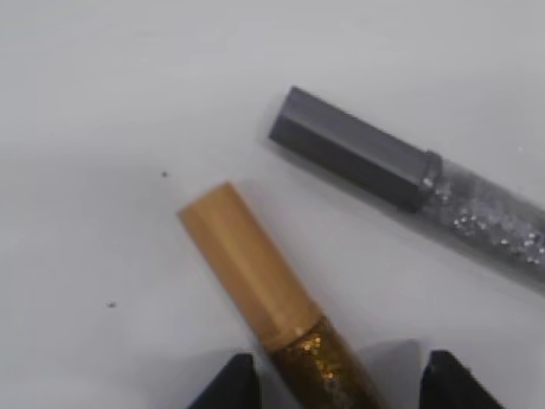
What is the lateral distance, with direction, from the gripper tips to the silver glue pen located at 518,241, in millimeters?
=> right: 37
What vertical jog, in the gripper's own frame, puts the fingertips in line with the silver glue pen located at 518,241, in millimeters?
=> up: 26
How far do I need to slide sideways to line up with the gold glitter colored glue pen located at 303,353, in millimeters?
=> left: 6
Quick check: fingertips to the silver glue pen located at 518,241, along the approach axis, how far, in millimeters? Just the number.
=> 7
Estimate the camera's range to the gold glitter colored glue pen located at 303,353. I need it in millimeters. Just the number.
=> 109
